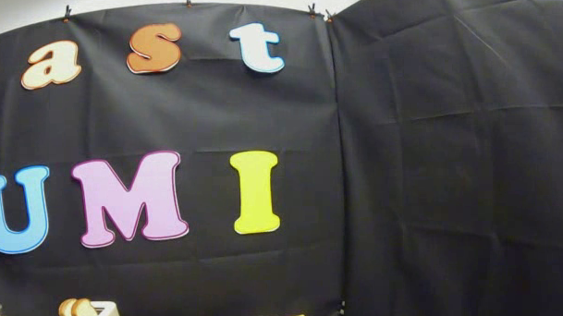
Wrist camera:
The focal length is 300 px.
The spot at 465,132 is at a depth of 77.6 cm.
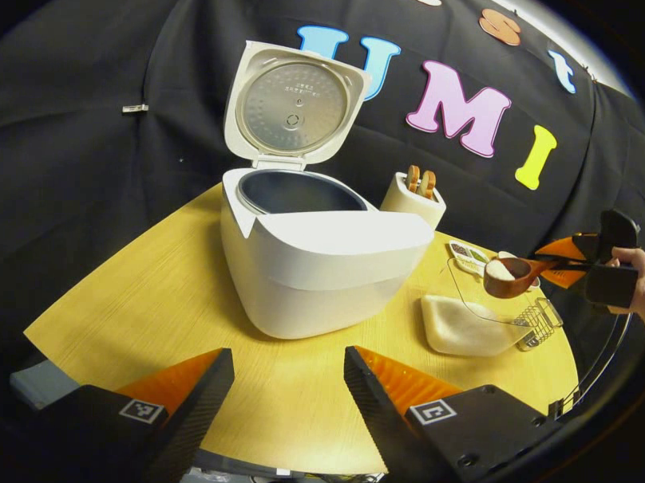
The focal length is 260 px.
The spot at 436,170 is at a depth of 73.5 cm.
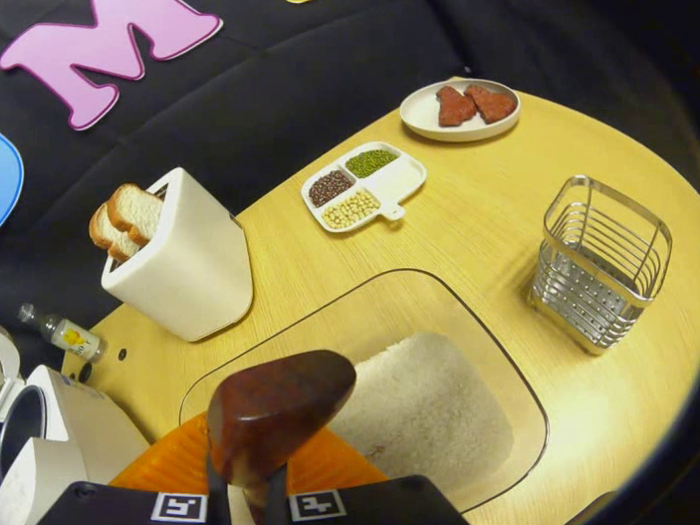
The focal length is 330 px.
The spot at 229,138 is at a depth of 54.1 cm.
